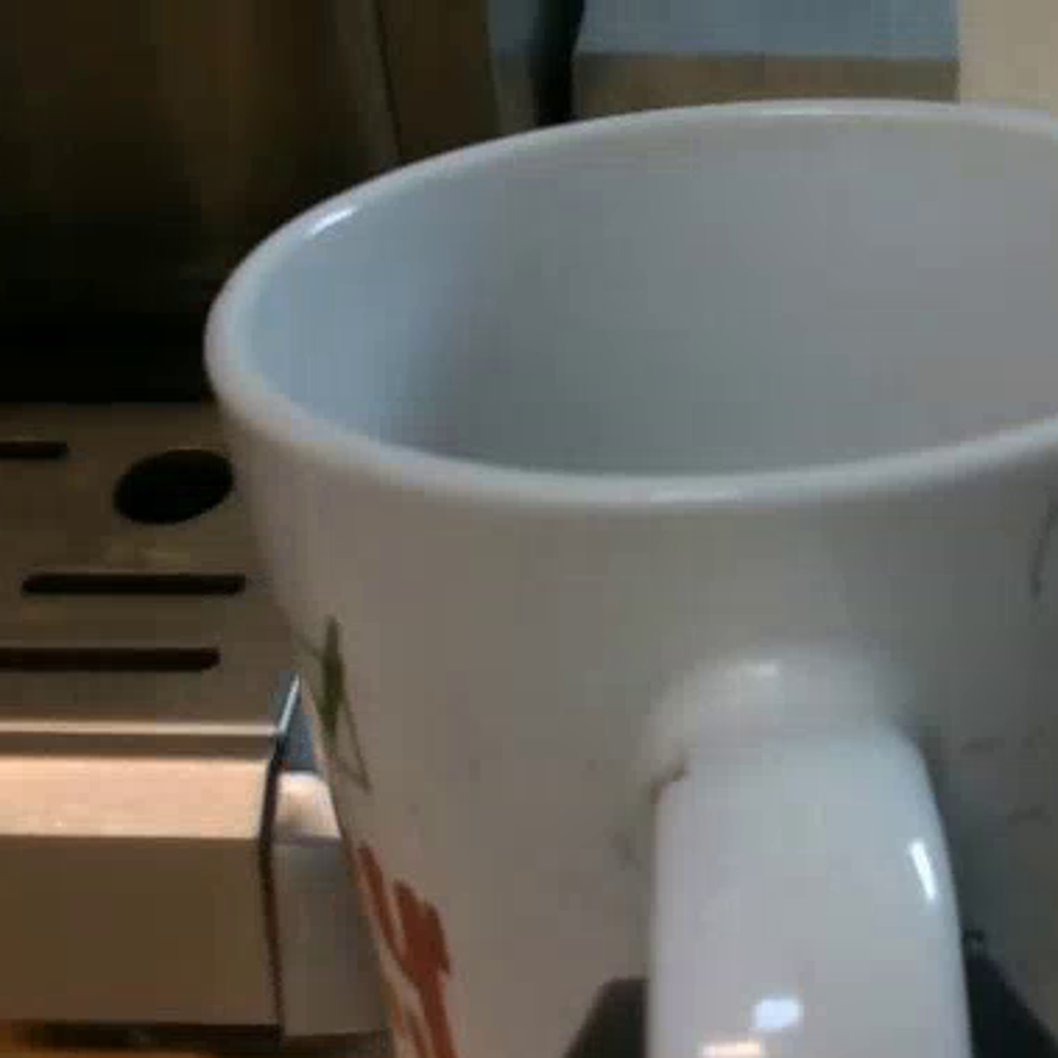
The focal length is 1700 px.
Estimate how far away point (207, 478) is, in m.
0.29
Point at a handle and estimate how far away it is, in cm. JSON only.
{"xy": [794, 1006], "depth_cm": 8.5}
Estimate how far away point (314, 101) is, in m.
0.29
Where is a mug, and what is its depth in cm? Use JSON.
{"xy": [769, 559], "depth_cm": 10.2}
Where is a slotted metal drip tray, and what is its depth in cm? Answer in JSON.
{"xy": [43, 671], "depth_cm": 25.4}
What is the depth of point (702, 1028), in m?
0.08
